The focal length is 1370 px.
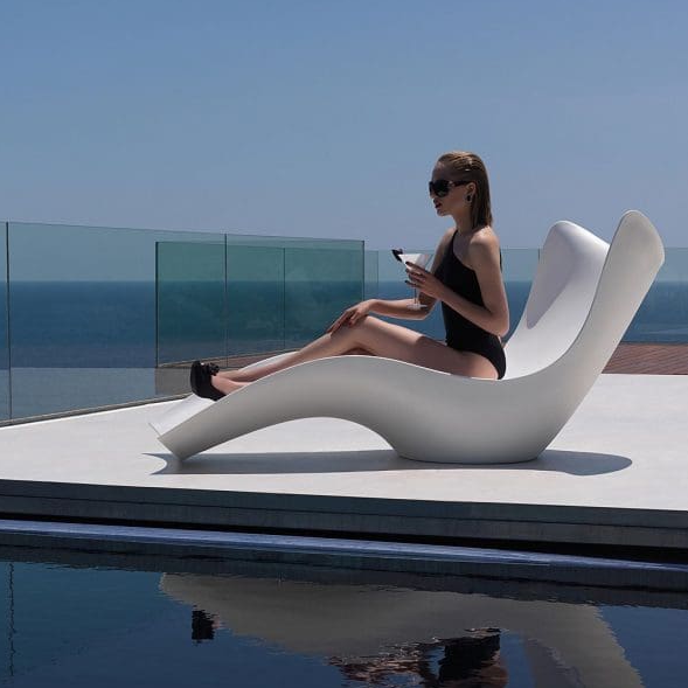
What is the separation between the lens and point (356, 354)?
6.06 m

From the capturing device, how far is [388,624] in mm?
4160

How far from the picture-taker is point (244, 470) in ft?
19.5

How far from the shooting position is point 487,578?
4738mm

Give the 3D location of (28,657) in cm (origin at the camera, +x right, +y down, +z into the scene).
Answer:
(-89, 88, 386)

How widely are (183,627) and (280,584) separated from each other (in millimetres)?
641

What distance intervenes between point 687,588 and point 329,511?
135 centimetres

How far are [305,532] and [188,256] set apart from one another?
20.8 ft

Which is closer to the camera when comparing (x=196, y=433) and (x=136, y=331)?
(x=196, y=433)

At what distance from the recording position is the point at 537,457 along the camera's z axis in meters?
6.39

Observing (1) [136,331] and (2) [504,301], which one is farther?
(1) [136,331]

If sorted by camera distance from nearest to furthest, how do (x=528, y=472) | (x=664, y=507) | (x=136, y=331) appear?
(x=664, y=507), (x=528, y=472), (x=136, y=331)

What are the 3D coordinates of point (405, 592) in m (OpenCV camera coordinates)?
(0.21, 0.83, 4.58)

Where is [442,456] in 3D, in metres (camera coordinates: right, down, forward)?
(0.44, 0.51, 6.17)

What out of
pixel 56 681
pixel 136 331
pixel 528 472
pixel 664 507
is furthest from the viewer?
pixel 136 331

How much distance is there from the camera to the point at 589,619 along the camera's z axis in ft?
13.8

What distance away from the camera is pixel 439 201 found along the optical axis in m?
6.17

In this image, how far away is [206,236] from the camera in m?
11.4

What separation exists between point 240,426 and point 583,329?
156 centimetres

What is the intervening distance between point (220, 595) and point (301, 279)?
8308 mm

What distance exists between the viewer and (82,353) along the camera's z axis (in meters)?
11.6

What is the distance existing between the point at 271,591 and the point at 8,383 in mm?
4584

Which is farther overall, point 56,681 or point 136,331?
point 136,331
